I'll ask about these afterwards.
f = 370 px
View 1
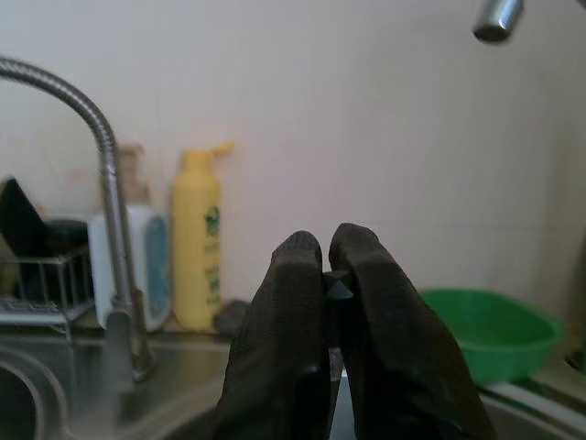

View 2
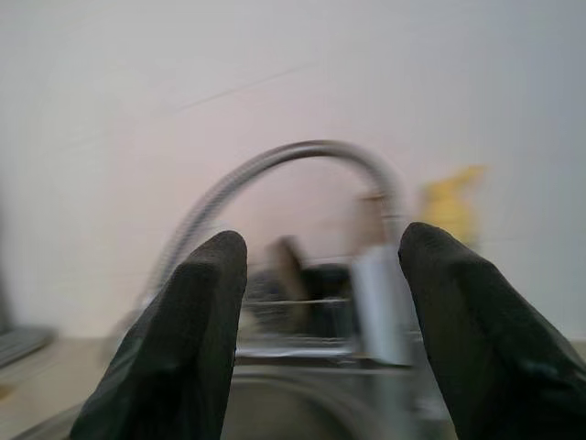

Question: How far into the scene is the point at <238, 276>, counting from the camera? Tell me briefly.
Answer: Depth: 9.1 cm.

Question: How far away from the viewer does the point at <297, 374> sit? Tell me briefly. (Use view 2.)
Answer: It's roughly 46.1 cm from the lens.

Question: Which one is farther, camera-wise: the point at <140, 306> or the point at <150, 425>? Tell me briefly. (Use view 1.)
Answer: The point at <140, 306>, I'd say.

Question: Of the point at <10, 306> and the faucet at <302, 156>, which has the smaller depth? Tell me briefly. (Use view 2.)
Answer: The faucet at <302, 156>, by the look of it.

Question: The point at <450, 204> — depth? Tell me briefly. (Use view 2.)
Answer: I'd estimate 41.1 cm.

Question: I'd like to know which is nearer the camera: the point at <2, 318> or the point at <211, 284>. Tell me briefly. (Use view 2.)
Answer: Should be the point at <211, 284>.

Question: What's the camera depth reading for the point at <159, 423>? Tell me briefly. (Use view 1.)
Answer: It's about 30.1 cm away.

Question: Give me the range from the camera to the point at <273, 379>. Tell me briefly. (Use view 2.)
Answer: About 46.5 cm from the camera.

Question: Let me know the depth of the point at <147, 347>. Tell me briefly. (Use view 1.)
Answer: The point at <147, 347> sits about 35.5 cm away.

